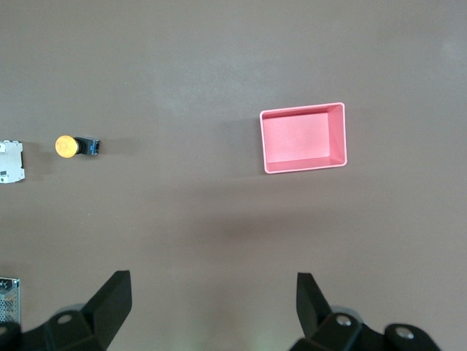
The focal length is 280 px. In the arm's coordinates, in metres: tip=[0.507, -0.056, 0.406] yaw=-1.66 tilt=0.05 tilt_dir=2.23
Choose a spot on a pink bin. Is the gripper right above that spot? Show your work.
Pink bin: at (303, 138)
Where the gripper would land: (234, 176)
Offset right in the image: about 0.137 m
Offset up in the image: about 0.073 m
Image right, in the arm's axes = (cos(yaw), sin(yaw)) = (cos(-1.66), sin(-1.66)) = (-0.089, -0.996)
Image up, in the arm's axes = (-sin(yaw), cos(yaw)) = (0.996, -0.089)
Move = offset right * image right + offset up * image up = 0.137 * (-0.089, -0.996) + 0.073 * (0.996, -0.089) = (0.061, -0.143) m
Goal = tip + move = (0.507, -0.056) + (0.061, -0.143) = (0.568, -0.199) m
Length of the move = sqrt(0.061^2 + (-0.143)^2) = 0.155 m
Lined up (within 0.02 m)? 0.155 >= 0.02, so no
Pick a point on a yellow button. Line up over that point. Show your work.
Yellow button: at (67, 146)
Where the gripper would land: (234, 176)
Offset right in the image: about -0.290 m
Offset up in the image: about 0.066 m
Image right, in the arm's axes = (cos(yaw), sin(yaw)) = (cos(-1.66), sin(-1.66)) = (-0.089, -0.996)
Image up, in the arm's axes = (-sin(yaw), cos(yaw)) = (0.996, -0.089)
Move = offset right * image right + offset up * image up = -0.290 * (-0.089, -0.996) + 0.066 * (0.996, -0.089) = (0.092, 0.283) m
Goal = tip + move = (0.507, -0.056) + (0.092, 0.283) = (0.599, 0.227) m
Length of the move = sqrt(0.092^2 + 0.283^2) = 0.298 m
Lined up already (within 0.02 m)? 0.298 >= 0.02, so no
